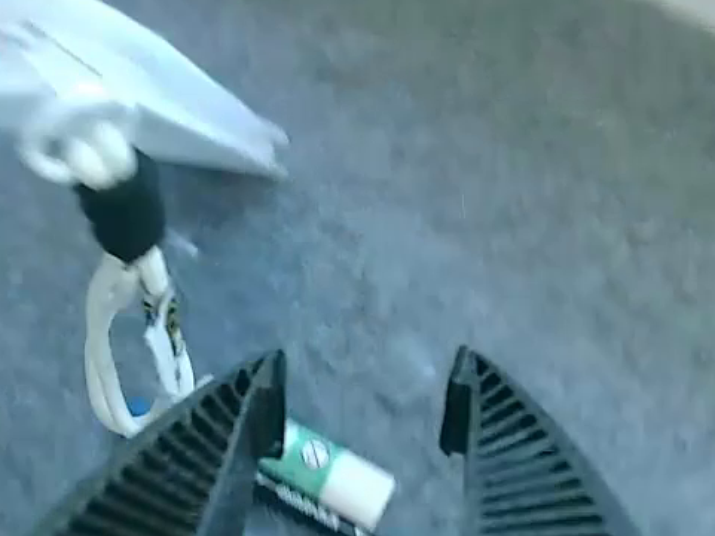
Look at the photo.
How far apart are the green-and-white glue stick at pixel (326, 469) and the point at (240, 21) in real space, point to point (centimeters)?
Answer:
27.3 centimeters
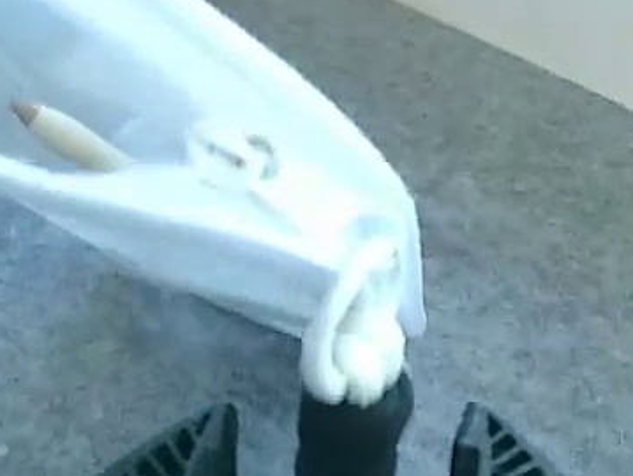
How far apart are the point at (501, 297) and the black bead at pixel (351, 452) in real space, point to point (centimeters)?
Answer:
21.9 centimeters
